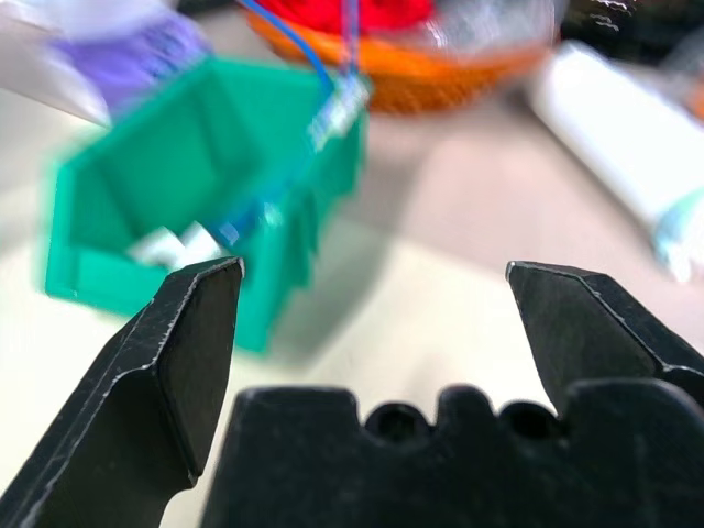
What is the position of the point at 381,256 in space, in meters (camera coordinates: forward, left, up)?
(0.258, -0.022, 0.004)

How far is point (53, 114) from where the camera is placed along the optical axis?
0.36 metres

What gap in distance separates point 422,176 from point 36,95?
334 mm

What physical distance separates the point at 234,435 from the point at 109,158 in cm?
19.5

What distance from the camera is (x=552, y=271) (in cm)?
8.4

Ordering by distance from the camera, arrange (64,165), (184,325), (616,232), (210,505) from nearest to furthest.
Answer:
(210,505) → (184,325) → (64,165) → (616,232)

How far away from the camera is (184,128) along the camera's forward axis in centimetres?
24.6

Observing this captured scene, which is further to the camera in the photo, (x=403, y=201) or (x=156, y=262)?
(x=403, y=201)

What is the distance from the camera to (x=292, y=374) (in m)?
0.20

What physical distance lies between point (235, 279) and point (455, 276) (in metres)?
0.18

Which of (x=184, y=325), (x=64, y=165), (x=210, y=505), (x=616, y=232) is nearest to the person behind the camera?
(x=210, y=505)

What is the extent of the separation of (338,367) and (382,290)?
0.177 ft

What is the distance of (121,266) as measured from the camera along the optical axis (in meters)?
0.20

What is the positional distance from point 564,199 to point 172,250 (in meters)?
0.26

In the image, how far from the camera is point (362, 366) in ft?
0.68

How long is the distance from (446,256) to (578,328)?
0.19 meters

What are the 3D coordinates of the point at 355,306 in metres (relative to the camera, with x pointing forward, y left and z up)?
(0.233, -0.006, -0.023)

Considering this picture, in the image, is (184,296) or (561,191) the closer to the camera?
(184,296)

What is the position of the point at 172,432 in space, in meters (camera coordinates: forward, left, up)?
(0.063, 0.025, -0.025)

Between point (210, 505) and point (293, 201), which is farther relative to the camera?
point (293, 201)

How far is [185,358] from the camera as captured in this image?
0.216 feet

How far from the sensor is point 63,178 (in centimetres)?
18.6

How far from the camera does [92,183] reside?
19.8 cm
